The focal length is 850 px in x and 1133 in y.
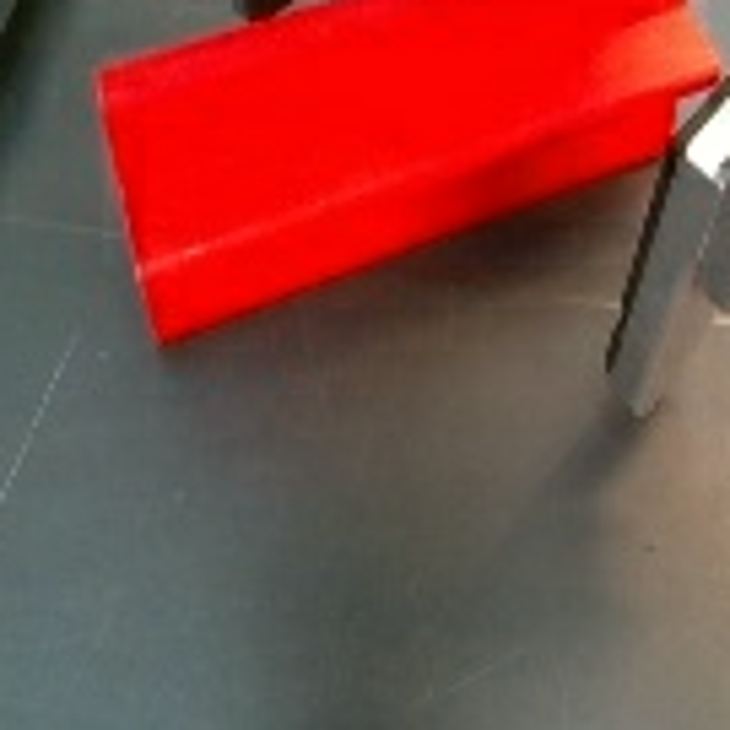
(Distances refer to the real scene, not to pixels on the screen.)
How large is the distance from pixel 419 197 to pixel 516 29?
0.027m

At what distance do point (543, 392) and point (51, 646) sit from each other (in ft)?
0.265

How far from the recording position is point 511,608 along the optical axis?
0.125m

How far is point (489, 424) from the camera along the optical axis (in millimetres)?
138

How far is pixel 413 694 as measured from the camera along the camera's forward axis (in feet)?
0.393

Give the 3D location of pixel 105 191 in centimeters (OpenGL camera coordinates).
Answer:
(-4.8, 2.4, -15.6)

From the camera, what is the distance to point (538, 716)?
0.119 metres

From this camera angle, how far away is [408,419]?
138 mm

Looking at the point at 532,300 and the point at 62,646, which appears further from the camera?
the point at 532,300

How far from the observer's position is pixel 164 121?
123mm

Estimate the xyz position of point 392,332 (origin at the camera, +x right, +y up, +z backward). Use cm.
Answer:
(0.5, 0.4, -14.5)

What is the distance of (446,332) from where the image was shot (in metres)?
0.145

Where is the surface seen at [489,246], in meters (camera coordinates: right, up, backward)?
(0.023, 0.016, -0.153)

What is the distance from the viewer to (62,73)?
0.553 feet

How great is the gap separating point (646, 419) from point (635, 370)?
1.3cm

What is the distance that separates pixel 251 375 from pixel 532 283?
5.1 centimetres

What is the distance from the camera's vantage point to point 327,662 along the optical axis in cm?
12.1

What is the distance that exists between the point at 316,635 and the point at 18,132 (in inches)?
3.71

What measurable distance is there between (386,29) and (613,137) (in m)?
0.043

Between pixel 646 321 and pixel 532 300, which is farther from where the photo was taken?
pixel 532 300
